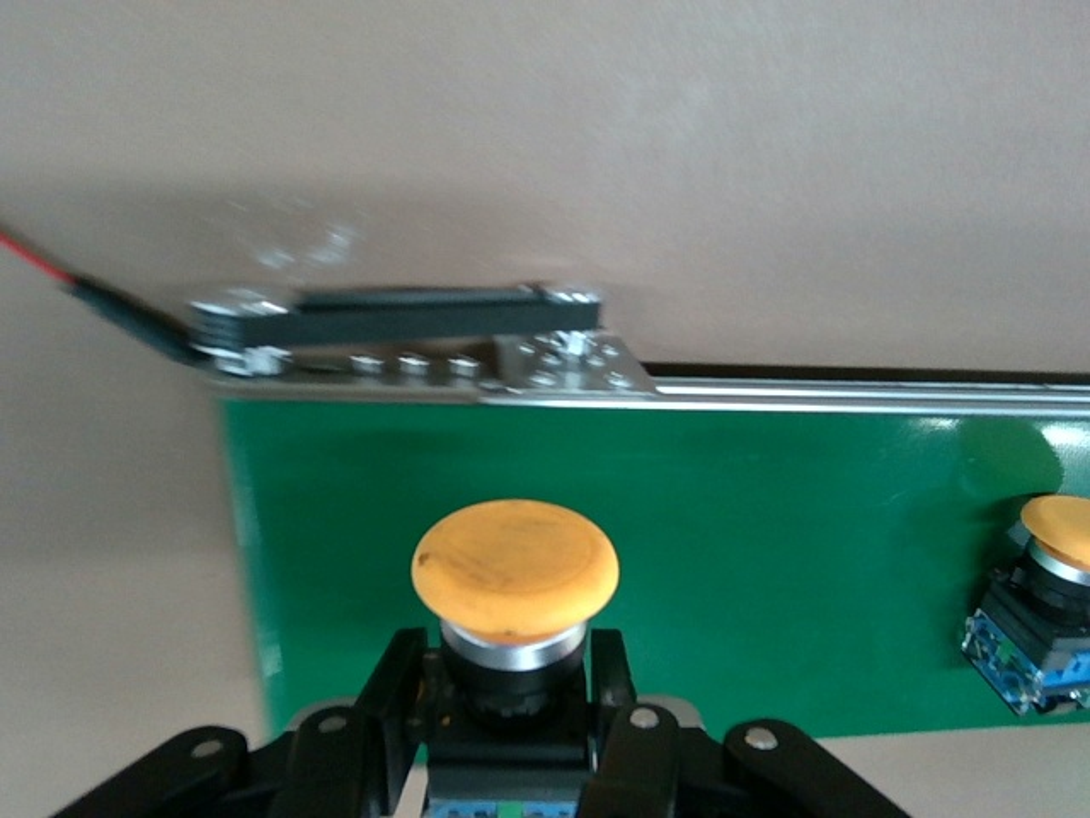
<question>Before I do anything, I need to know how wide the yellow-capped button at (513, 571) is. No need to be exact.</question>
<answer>approximately 4 centimeters</answer>
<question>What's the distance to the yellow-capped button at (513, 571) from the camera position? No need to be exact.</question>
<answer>approximately 12 centimeters</answer>
